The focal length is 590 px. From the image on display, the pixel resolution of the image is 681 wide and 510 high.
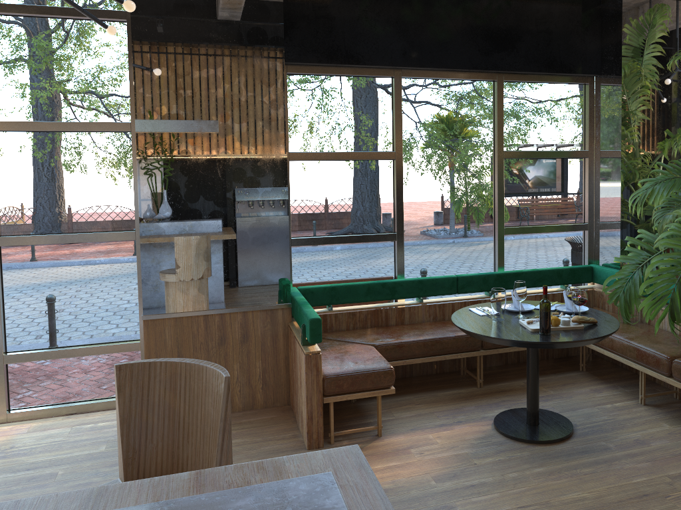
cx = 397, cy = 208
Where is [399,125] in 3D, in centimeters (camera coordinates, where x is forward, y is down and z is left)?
(503, -70, -2)

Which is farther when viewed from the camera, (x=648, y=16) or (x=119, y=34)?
(x=648, y=16)

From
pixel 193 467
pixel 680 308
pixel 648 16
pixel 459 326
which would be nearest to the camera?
pixel 193 467

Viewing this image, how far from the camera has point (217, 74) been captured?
419 centimetres

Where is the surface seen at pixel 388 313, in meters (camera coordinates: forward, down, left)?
(4.95, 0.89, 0.07)

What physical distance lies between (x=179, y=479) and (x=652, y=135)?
16.6ft

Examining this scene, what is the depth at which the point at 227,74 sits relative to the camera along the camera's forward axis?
4215 millimetres

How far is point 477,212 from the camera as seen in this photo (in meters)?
5.37

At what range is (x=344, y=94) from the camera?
4930 millimetres

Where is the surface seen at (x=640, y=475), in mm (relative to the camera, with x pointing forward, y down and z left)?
(3375, 1530, -1393)

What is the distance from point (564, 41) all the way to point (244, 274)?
3.48 m

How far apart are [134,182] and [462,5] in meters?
3.03

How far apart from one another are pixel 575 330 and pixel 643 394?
116cm

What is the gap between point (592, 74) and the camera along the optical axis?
549 centimetres

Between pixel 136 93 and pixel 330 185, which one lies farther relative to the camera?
pixel 330 185

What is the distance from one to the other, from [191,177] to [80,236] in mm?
966

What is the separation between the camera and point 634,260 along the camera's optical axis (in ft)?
16.1

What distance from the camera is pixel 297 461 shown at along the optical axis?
1.45 m

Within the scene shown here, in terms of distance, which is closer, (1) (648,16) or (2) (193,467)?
(2) (193,467)

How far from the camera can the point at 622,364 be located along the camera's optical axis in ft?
17.0

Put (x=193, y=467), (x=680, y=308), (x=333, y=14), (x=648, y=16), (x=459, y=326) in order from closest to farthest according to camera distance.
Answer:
(x=193, y=467) < (x=459, y=326) < (x=680, y=308) < (x=333, y=14) < (x=648, y=16)

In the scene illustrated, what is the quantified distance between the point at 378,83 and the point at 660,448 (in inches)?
134

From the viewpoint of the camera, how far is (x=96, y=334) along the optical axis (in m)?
4.45
